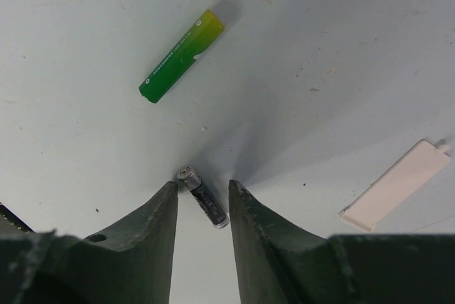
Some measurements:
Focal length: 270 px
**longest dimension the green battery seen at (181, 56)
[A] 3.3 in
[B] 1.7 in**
[B]

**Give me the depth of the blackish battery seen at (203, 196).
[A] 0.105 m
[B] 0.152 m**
[B]

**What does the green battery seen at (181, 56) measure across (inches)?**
0.4 in.

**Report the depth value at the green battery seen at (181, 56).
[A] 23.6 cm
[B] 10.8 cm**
[B]

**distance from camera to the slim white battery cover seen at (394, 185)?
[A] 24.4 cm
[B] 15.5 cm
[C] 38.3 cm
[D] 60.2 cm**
[B]

